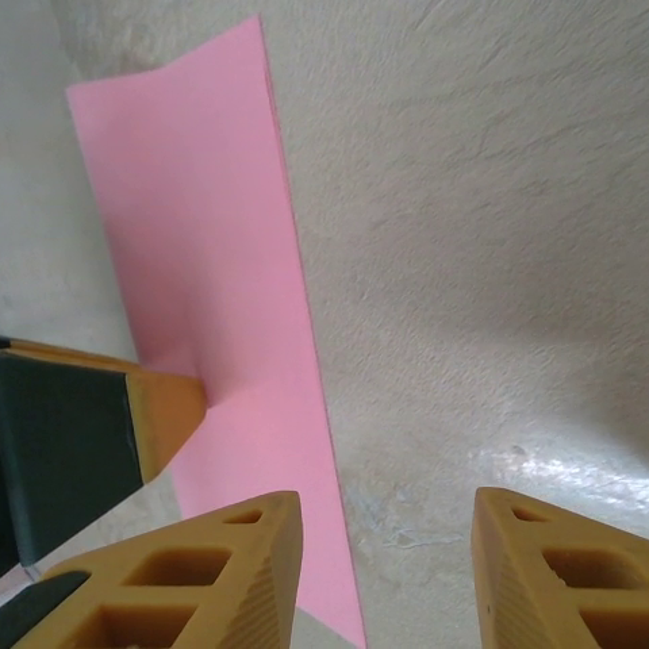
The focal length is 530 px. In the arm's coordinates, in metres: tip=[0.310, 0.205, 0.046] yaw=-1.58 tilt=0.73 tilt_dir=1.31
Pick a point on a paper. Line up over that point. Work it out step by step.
Paper: at (206, 269)
Spot straight below the gripper: (492, 437)
Gap right in the image: about -0.113 m
Gap up in the image: about 0.024 m
Image right, in the arm's axes = (cos(yaw), sin(yaw)) = (cos(-1.58), sin(-1.58)) = (-0.009, -1.000)
Image up, in the arm's axes = (-sin(yaw), cos(yaw)) = (1.000, -0.009)
Move = gap right * image right + gap up * image up = -0.113 * (-0.009, -1.000) + 0.024 * (1.000, -0.009) = (0.025, 0.113) m
Goal = tip + move = (0.310, 0.205) + (0.025, 0.113) = (0.335, 0.318) m
Distance to move = sqrt(0.025^2 + 0.113^2) = 0.116 m
Already lined up (within 0.02 m)? 0.116 >= 0.02, so no
